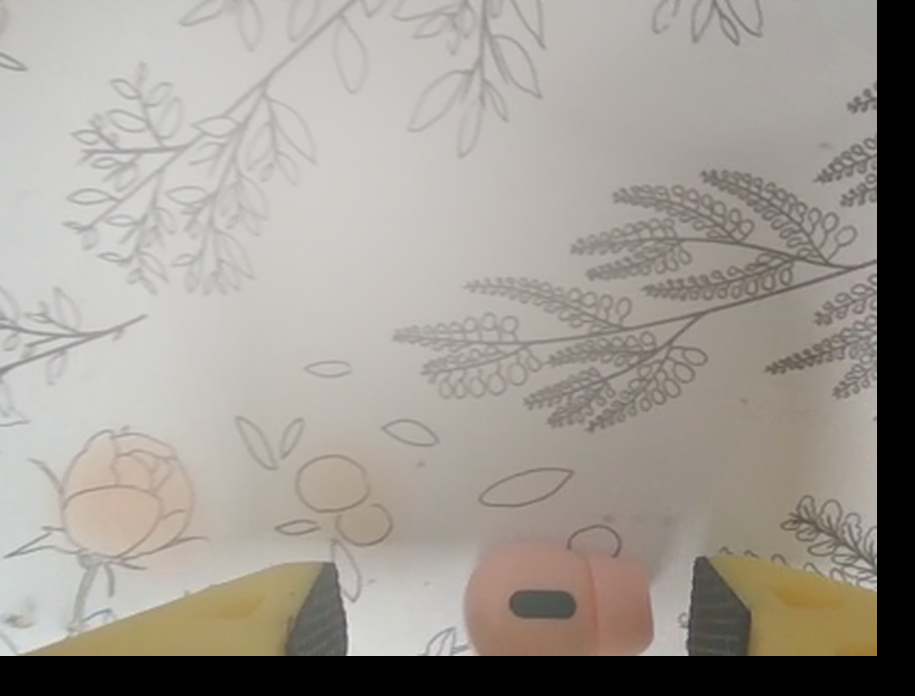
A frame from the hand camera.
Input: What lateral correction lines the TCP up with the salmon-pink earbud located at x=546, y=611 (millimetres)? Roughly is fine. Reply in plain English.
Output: Centering the tool tip on the salmon-pink earbud located at x=546, y=611 calls for a sideways translation of 3 mm to the right.
